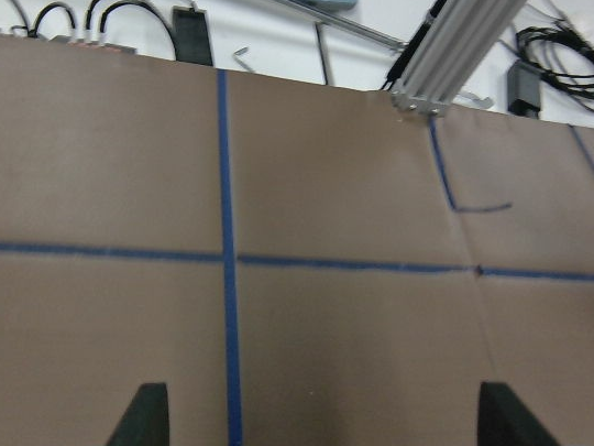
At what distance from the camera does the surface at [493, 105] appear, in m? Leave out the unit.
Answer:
0.768
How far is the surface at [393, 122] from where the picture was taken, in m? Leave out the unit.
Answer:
0.572
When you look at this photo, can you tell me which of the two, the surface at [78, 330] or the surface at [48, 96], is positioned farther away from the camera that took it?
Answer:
surface at [48, 96]
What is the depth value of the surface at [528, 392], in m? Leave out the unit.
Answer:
0.454
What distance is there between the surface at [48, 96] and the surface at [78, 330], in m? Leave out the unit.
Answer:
0.222
